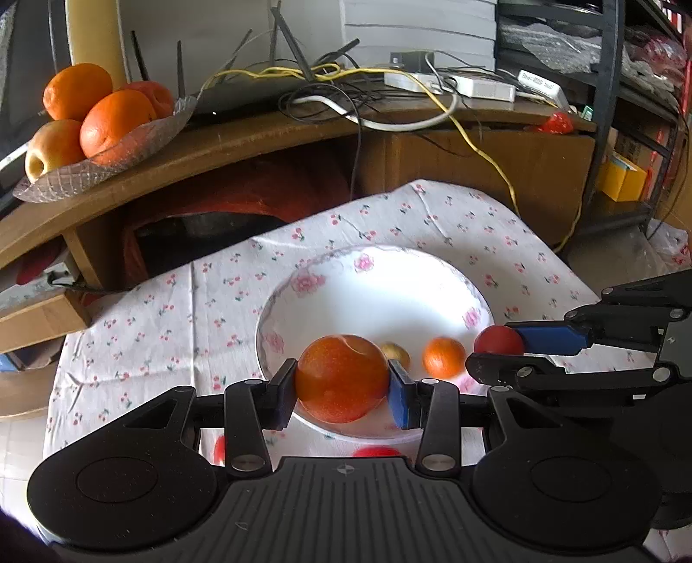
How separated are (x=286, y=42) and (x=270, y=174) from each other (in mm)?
270

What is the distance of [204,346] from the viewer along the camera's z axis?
27.3 centimetres

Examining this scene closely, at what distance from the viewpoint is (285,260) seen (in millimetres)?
349

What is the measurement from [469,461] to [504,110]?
449 mm

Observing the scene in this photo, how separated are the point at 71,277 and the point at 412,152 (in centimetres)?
46.0

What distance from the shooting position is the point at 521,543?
3.5 cm

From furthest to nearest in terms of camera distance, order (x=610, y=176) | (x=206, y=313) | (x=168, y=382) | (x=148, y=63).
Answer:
(x=610, y=176), (x=148, y=63), (x=206, y=313), (x=168, y=382)

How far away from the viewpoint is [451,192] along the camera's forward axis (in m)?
0.379

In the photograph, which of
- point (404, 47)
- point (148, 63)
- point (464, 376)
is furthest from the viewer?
point (404, 47)

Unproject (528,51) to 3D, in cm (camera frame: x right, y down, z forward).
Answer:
(42.7, -56.2, 50.4)

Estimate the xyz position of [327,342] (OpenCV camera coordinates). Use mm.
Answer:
(-8, 22, 137)

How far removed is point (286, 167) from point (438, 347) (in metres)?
0.342

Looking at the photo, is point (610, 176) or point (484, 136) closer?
point (484, 136)

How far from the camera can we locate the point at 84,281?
0.313 meters

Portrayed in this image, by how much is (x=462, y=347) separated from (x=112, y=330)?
0.350 metres

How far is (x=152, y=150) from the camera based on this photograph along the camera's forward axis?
0.875 ft

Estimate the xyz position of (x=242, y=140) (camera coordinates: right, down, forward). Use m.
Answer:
(-0.101, -0.151, 0.284)

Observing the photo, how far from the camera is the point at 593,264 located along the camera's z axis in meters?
0.697

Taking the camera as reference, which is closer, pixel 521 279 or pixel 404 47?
pixel 521 279

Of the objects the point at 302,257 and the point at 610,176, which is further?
the point at 610,176

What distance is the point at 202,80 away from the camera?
48.9cm

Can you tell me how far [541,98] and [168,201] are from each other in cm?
69.1

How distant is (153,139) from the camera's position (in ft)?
0.811
